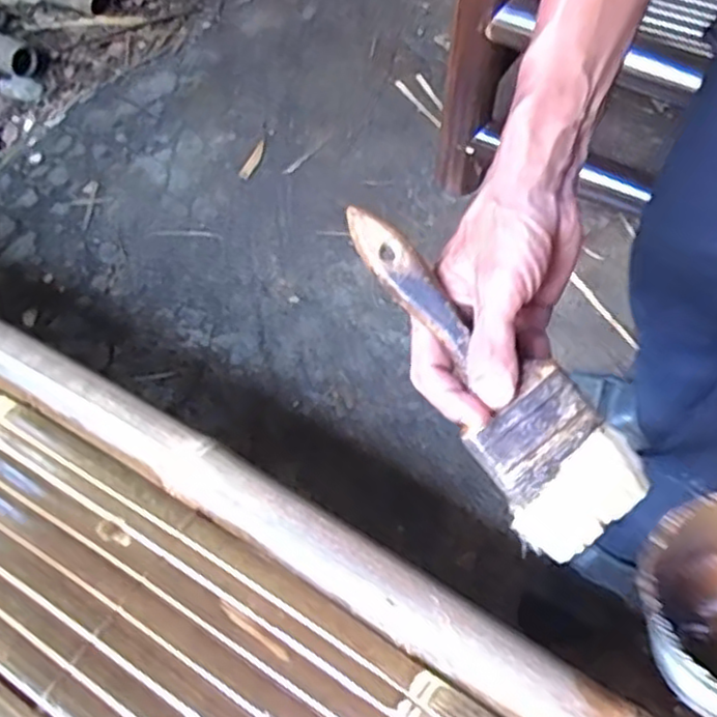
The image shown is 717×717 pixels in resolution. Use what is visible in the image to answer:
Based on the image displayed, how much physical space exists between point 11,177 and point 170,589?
1027 millimetres

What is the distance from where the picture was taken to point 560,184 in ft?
1.236

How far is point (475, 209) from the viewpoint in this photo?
375mm

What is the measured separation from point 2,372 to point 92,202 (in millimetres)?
676

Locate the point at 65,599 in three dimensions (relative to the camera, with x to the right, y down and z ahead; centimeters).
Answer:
(-23.0, 18.9, 58.3)

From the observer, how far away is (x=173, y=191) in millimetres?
1319

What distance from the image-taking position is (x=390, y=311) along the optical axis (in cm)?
115.4

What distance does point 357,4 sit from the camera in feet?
5.238

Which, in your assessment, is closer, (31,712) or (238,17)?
(31,712)

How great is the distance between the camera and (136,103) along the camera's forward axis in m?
1.447

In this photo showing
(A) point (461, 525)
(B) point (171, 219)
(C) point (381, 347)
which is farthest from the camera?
(B) point (171, 219)

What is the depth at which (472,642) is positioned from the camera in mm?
554

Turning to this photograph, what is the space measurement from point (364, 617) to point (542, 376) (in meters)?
0.292

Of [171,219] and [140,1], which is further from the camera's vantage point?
[140,1]

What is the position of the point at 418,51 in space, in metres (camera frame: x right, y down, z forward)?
(0.119, -0.614, 1.485)

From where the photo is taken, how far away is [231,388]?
1.076 metres

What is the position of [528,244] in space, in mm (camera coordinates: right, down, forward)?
(82, -55, 358)

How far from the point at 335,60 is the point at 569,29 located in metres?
1.209

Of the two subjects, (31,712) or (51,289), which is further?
(51,289)

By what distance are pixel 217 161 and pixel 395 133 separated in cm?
33.7

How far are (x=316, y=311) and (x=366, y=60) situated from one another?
2.044ft

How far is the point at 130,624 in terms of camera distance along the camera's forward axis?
57.2cm

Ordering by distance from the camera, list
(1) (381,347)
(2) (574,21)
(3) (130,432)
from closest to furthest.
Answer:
1. (2) (574,21)
2. (3) (130,432)
3. (1) (381,347)
